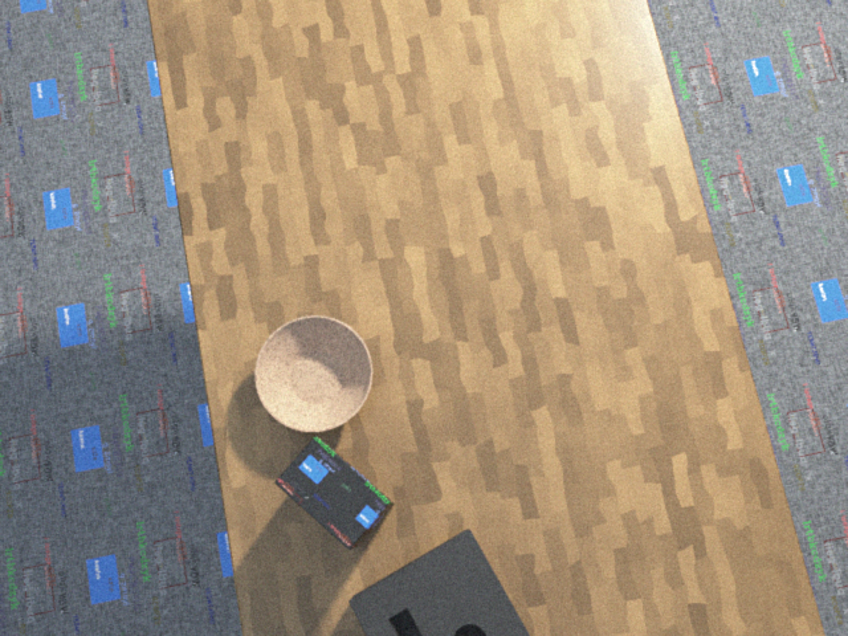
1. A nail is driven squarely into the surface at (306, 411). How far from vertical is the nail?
approx. 41 deg
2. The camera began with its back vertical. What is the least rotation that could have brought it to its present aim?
approx. 78 deg
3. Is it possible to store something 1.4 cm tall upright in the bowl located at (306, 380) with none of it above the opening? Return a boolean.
true
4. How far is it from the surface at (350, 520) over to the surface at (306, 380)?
approx. 18.0 cm
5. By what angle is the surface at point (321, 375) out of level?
approx. 0 deg
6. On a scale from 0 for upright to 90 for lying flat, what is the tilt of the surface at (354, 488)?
approx. 90 deg
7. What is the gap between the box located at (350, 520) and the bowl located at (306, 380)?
approx. 1.2 cm
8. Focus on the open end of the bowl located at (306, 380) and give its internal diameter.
approx. 10.8 cm
